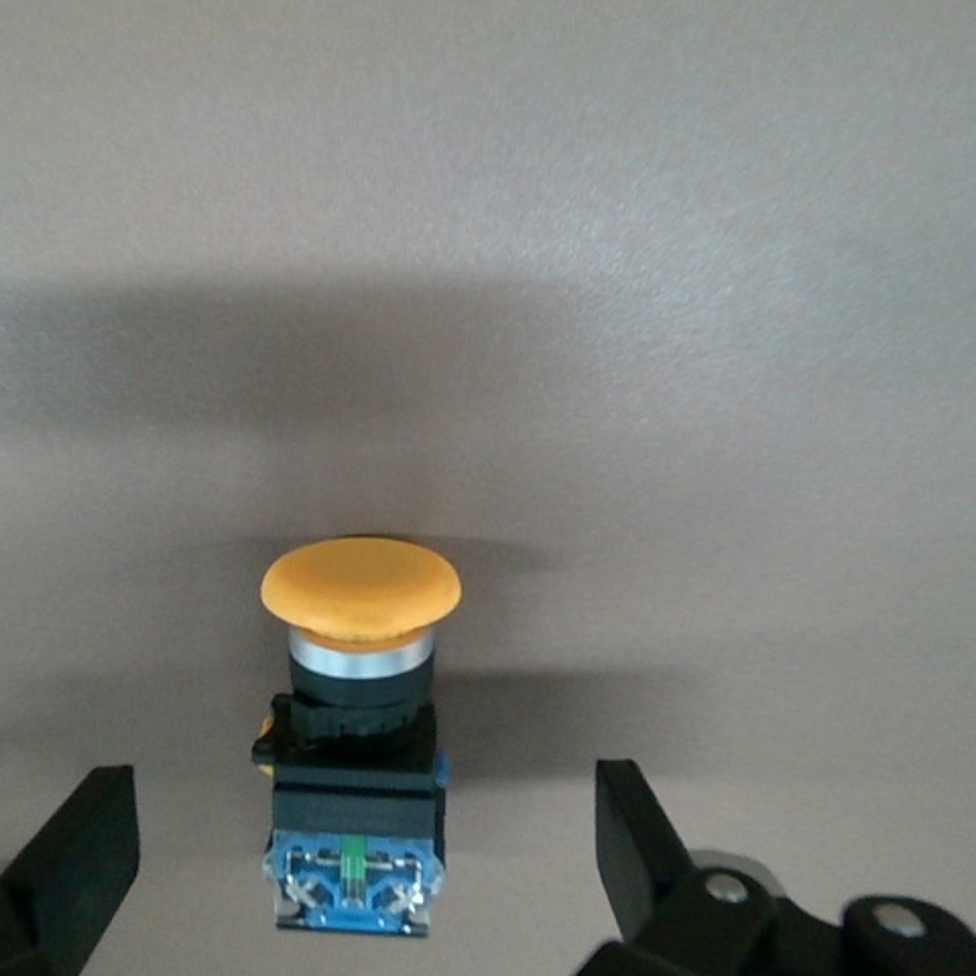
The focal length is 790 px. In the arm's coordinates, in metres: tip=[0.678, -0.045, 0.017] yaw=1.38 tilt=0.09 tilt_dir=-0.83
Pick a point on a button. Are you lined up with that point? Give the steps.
Button: at (356, 702)
Going straight down, the gripper lands at: (365, 777)
Gap right in the image ~ 0.000 m
Gap up in the image ~ 0.021 m
Image right, in the arm's axes = (cos(yaw), sin(yaw)) = (cos(1.38), sin(1.38)) = (0.190, 0.982)
Image up, in the arm's axes = (-sin(yaw), cos(yaw)) = (-0.982, 0.190)
Move = gap right * image right + gap up * image up = 0.000 * (0.190, 0.982) + 0.021 * (-0.982, 0.190) = (-0.021, 0.004) m
Goal = tip + move = (0.678, -0.045) + (-0.021, 0.004) = (0.657, -0.041) m
Distance to move = sqrt((-0.021)**2 + 0.004**2) = 0.021 m
Lined up (within 0.02 m)? 0.021 >= 0.02, so no
